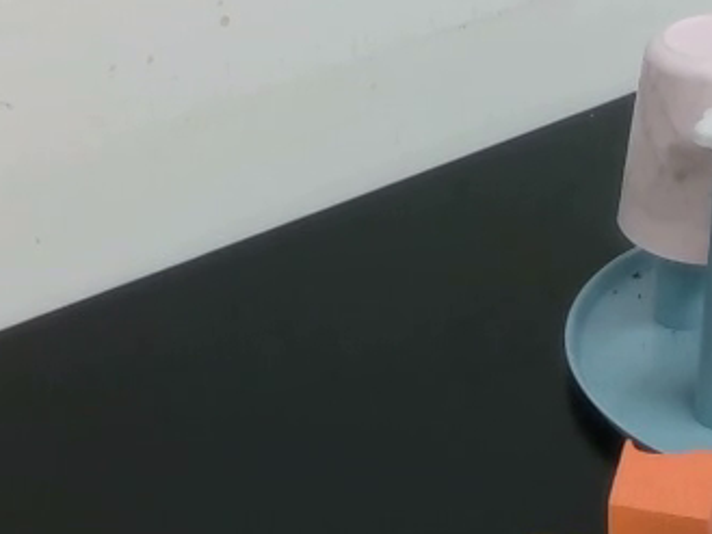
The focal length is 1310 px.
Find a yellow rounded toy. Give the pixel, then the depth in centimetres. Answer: No yellow rounded toy in view, so I can't say.
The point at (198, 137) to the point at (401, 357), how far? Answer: About 15.1 centimeters apart.
